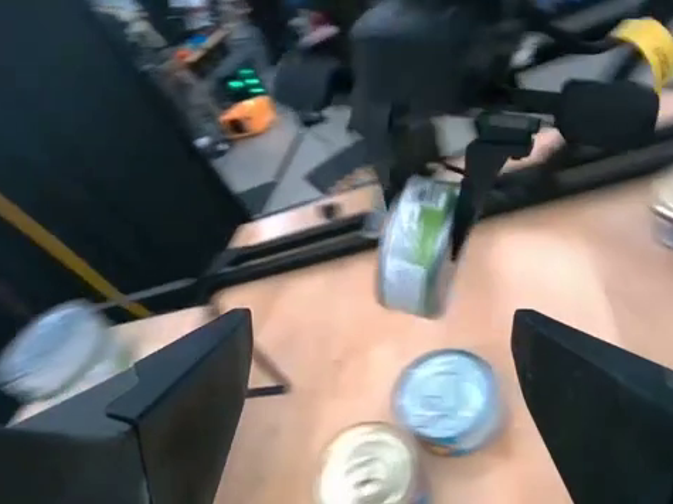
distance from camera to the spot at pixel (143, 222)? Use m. 1.788
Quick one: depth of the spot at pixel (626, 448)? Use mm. 69
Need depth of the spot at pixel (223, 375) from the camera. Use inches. 3.4
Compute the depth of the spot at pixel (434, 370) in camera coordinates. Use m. 0.409
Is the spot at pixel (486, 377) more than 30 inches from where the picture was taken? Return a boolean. False
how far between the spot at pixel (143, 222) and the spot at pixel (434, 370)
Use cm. 162.9
